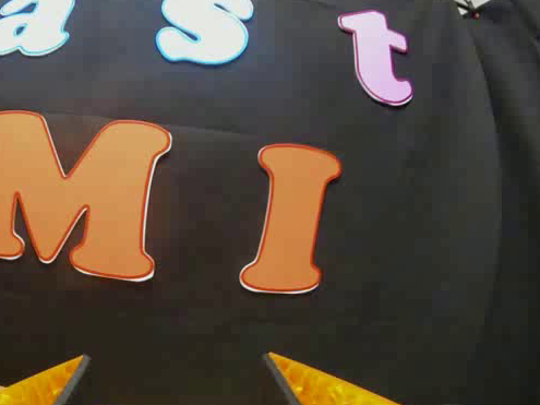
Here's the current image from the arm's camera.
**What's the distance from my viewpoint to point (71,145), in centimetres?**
It's 51.0 centimetres away.

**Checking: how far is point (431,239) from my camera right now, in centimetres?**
The depth is 68.0 centimetres.

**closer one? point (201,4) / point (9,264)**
Point (9,264) is closest.

